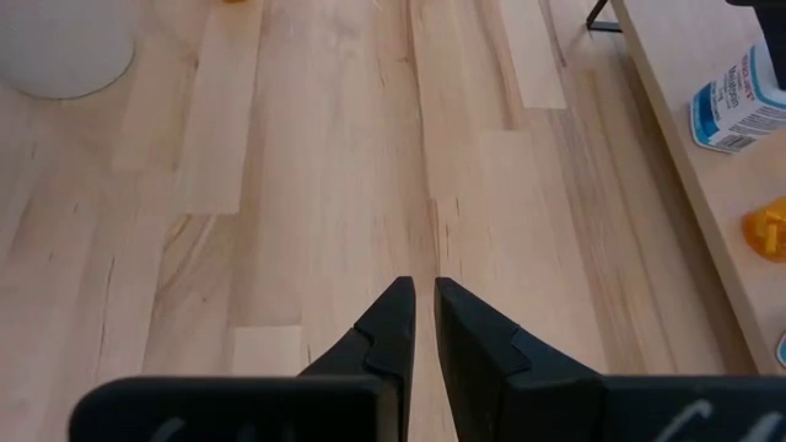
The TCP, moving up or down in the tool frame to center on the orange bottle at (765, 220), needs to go 3.3cm down.
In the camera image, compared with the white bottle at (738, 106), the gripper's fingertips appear lower.
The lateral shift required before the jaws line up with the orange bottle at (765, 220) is 23.9cm to the right.
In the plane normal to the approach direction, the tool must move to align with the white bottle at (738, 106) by 22.2cm to the right and 3.8cm up.
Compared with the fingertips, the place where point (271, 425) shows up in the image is lower.
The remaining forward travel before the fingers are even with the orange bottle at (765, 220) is 15.1cm.
